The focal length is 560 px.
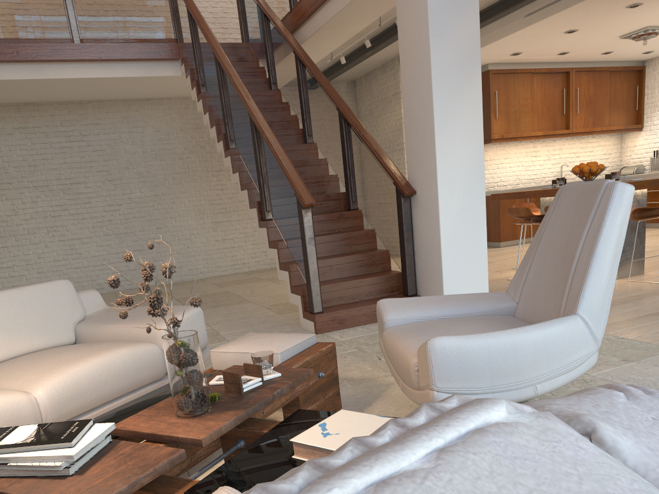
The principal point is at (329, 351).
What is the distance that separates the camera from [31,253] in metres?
8.49

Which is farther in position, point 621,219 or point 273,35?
point 273,35

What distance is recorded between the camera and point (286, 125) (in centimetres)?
661

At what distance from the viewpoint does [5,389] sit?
7.89 ft

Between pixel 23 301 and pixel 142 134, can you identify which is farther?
pixel 142 134

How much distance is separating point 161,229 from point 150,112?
177cm

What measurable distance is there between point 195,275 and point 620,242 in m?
8.11

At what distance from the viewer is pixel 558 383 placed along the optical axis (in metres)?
2.08

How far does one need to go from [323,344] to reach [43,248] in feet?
24.2

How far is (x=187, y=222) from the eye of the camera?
9277mm

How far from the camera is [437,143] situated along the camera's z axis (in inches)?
168

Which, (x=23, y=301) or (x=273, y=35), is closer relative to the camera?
(x=23, y=301)

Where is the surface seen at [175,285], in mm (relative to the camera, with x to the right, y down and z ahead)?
(-2453, -1045, 8930)

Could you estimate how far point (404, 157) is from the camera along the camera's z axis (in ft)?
29.1

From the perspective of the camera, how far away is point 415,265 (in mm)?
4871

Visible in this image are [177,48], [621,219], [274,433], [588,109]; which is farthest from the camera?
[588,109]

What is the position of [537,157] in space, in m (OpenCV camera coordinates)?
(3.65, -3.40, 9.85)

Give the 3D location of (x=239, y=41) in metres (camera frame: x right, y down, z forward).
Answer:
(-1.45, -4.99, 9.02)

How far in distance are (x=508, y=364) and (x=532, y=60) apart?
8.53 m

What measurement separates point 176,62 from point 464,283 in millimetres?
5380

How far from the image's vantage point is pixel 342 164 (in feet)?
18.7

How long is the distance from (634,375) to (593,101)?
27.8 ft

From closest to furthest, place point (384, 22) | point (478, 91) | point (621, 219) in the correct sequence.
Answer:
point (621, 219) → point (478, 91) → point (384, 22)
